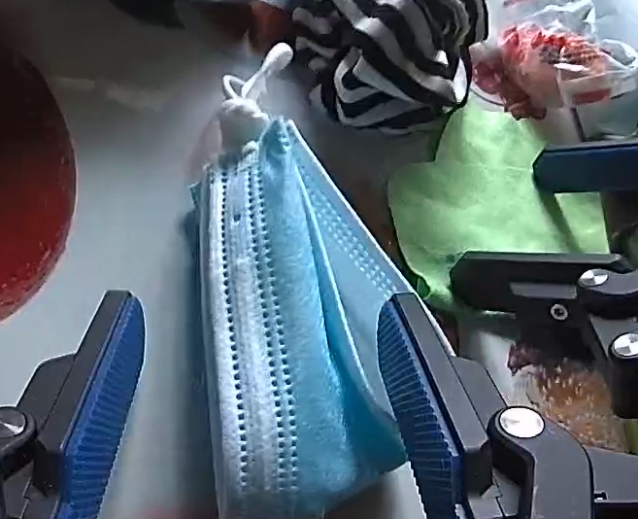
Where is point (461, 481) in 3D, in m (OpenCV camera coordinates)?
(0.020, 0.032, 0.079)

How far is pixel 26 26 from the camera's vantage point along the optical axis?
138 mm

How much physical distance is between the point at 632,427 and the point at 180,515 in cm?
16.8

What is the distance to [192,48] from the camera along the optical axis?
0.542ft

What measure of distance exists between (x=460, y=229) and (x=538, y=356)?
0.051 metres

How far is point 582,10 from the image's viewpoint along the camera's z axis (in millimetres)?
252

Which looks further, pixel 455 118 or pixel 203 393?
pixel 455 118

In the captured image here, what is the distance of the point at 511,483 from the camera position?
80 millimetres

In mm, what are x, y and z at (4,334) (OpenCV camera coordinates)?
(-65, 18, 112)

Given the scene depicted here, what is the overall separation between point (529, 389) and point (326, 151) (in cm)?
10.1

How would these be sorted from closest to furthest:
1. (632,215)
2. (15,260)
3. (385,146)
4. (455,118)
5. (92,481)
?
(92,481)
(15,260)
(385,146)
(455,118)
(632,215)

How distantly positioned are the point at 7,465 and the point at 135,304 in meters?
0.048

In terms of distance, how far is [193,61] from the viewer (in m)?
0.164

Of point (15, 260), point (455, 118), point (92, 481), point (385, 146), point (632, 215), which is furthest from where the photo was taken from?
point (632, 215)

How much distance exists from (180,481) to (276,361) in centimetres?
3.6

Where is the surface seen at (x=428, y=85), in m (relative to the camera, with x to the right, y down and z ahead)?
(0.032, -0.049, 0.163)

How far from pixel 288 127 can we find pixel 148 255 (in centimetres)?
4.4

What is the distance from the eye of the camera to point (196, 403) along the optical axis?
0.129 meters

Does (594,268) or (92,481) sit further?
(594,268)

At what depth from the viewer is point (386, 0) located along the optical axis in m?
0.158

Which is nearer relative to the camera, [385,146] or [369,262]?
[369,262]

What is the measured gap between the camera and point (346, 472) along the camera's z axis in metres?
0.112

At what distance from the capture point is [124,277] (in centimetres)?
13.1
